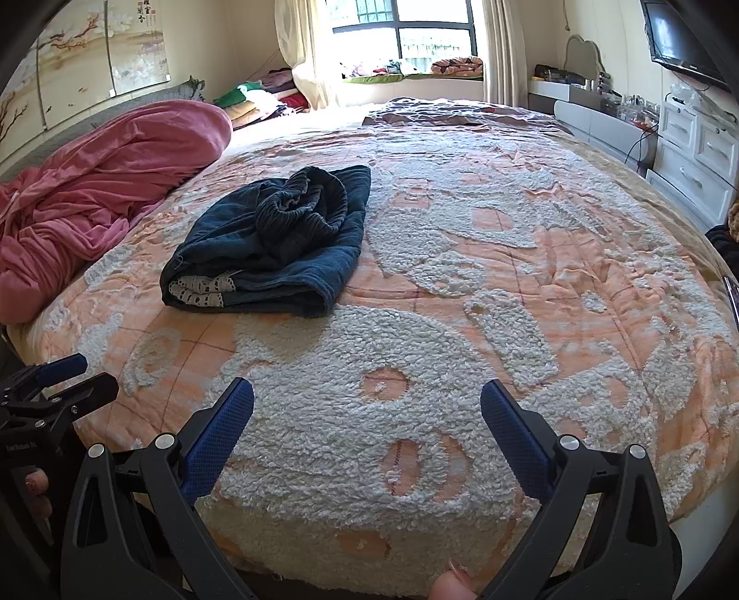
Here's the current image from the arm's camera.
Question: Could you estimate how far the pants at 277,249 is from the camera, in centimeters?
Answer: 23.3cm

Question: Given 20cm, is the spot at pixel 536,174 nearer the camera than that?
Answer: no

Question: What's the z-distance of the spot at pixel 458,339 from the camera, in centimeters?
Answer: 16.7cm

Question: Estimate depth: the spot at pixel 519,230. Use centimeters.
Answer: 25.6cm

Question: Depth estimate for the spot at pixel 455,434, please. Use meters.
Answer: 0.124m

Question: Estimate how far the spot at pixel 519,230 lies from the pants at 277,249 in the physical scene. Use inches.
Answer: 9.3in

